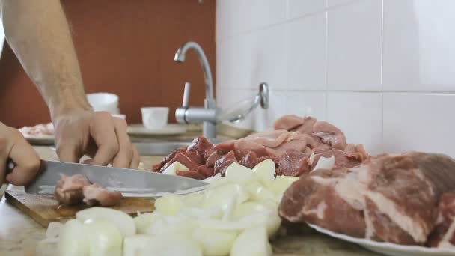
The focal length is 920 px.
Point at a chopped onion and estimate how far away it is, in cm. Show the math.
Location: (110, 216)
Opposite edges: (77, 212), (135, 226)
Apparent size = sqrt((135 - 77)^2 + (226 - 212)^2) = 60 px
Real size ≈ 6.5 cm
Distance = focal length * real size / apparent size = 920 * 6.5 / 60 = 99.7 cm
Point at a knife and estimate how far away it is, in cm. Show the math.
Location: (113, 180)
Opposite edges: (8, 168), (206, 186)
Apparent size = sqrt((206 - 8)^2 + (186 - 168)^2) = 199 px
Real size ≈ 25.8 cm
Distance = focal length * real size / apparent size = 920 * 25.8 / 199 = 119.3 cm
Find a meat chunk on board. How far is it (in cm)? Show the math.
Location: (84, 192)
Opposite edges: (55, 187), (121, 198)
Apparent size = sqrt((121 - 55)^2 + (198 - 187)^2) = 67 px
Real size ≈ 8.2 cm
Distance = focal length * real size / apparent size = 920 * 8.2 / 67 = 112.6 cm
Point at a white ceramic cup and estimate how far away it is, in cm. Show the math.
Location: (104, 102)
Opposite edges: (87, 97), (117, 106)
Apparent size = sqrt((117 - 87)^2 + (106 - 97)^2) = 31 px
Real size ≈ 8.3 cm
Distance = focal length * real size / apparent size = 920 * 8.3 / 31 = 246.3 cm
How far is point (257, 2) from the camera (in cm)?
206.1
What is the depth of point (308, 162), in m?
1.22
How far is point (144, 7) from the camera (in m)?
2.60
